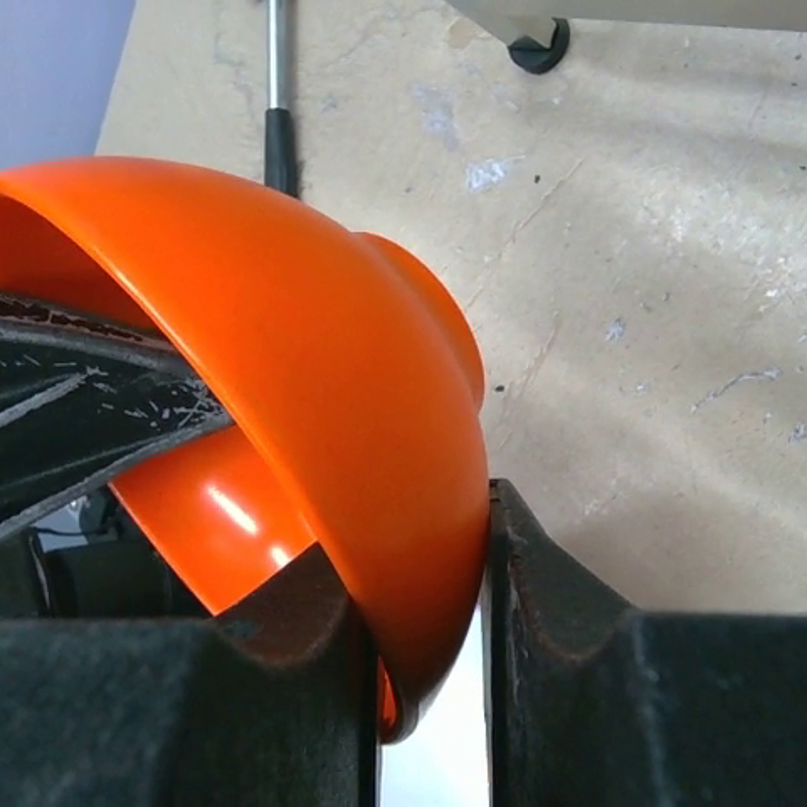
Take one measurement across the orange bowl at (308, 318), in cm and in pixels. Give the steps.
Real size ≈ 8.4 cm
Edge pixels: (143, 160), (448, 669)
Size in pixels = √((448 − 143)² + (669 − 160)²) = 593 px
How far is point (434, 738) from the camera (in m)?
0.319
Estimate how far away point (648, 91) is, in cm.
25.1
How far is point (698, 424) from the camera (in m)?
0.243
